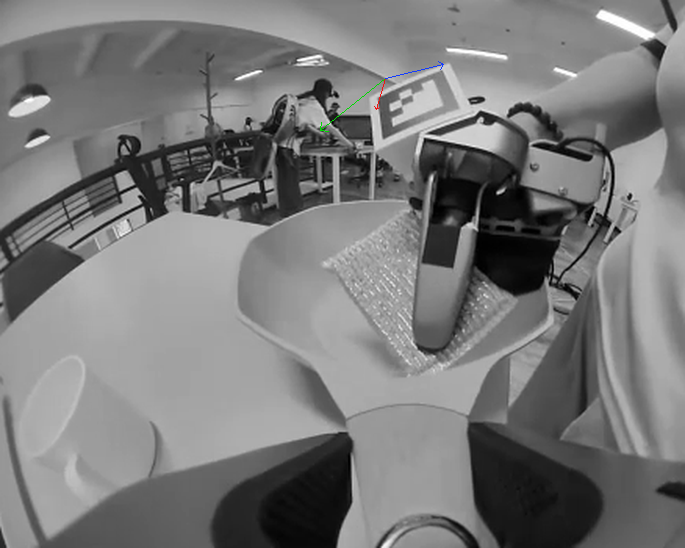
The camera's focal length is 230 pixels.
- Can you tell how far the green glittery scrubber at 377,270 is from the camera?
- 7.3 in
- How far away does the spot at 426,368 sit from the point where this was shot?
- 5.3 in
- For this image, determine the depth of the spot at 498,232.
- 5.4 in
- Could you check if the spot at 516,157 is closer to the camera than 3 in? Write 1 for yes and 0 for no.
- 0
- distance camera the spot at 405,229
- 7.5 in
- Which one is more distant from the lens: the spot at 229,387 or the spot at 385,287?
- the spot at 229,387
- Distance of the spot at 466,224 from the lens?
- 5.2 in
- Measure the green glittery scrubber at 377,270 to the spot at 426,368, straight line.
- 3.4 in
